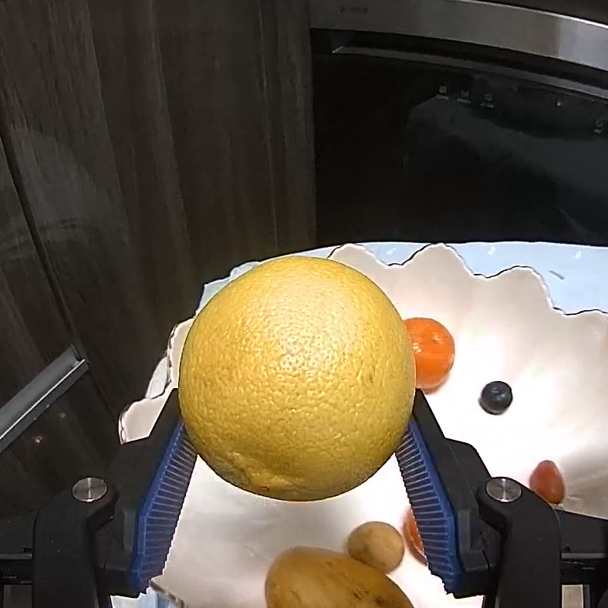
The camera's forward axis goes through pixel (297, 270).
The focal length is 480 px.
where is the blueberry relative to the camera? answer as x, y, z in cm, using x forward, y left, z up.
(26.7, -12.3, -7.2)

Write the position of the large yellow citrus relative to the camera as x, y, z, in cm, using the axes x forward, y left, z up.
(8.8, -0.1, -1.8)

